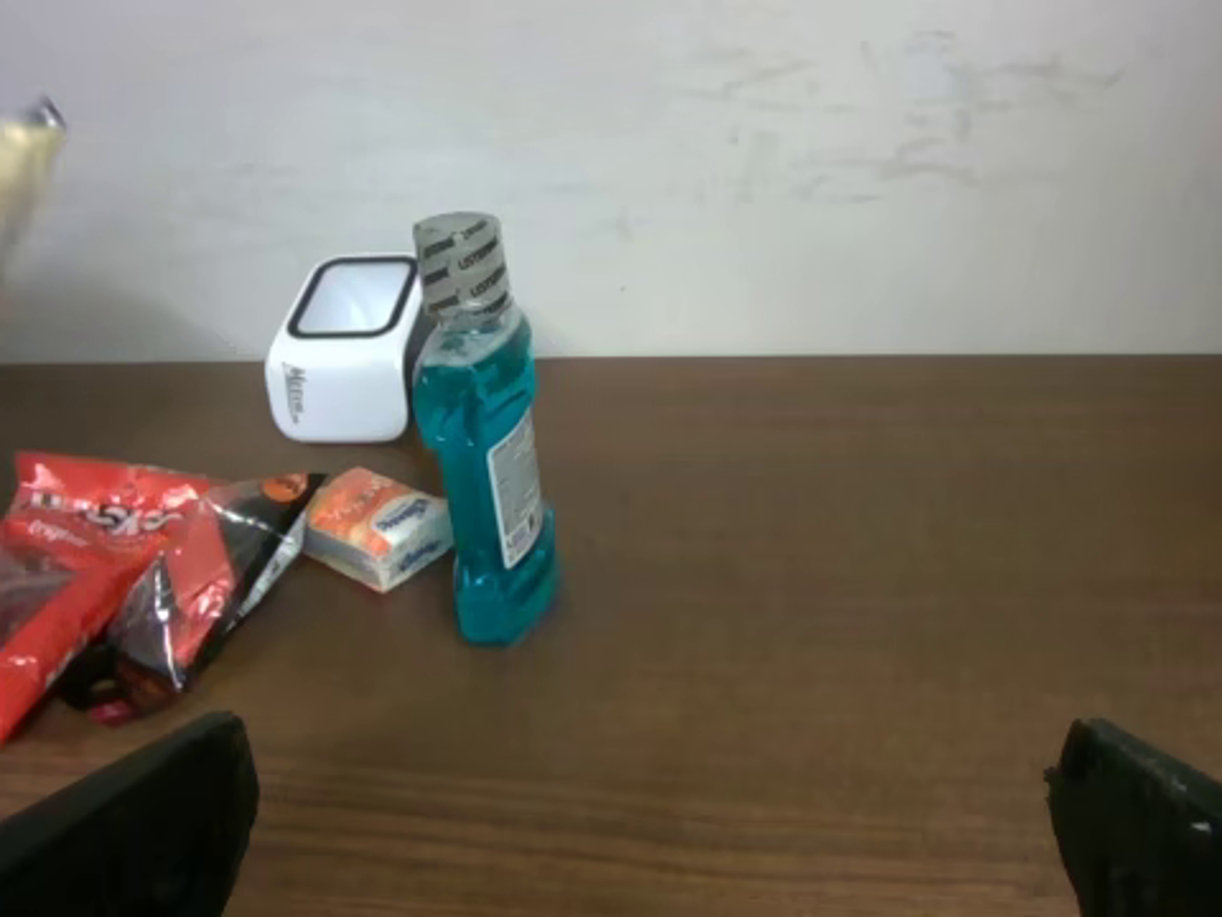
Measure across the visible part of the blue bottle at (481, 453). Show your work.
Physical size ≈ 17.6 cm
Opposite edges: (453, 216), (505, 643)
Apparent size = √((505 − 453)² + (643 − 216)²) = 430 px
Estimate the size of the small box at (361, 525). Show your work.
Physical size ≈ 6.6 cm
Opposite edges: (312, 506), (438, 556)
Apparent size = √((438 − 312)² + (556 − 506)²) = 136 px
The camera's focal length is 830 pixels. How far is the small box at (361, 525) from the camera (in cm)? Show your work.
Distance from the camera = focal length × physical size ÷ apparent size = 830 × 6.6 ÷ 136 = 40.3 cm
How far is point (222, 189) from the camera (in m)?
0.607
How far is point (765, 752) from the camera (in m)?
0.303
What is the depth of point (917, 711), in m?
0.316
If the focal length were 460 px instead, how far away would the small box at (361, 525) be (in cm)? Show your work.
Distance from the camera = focal length × physical size ÷ apparent size = 460 × 6.6 ÷ 136 = 22.3 cm
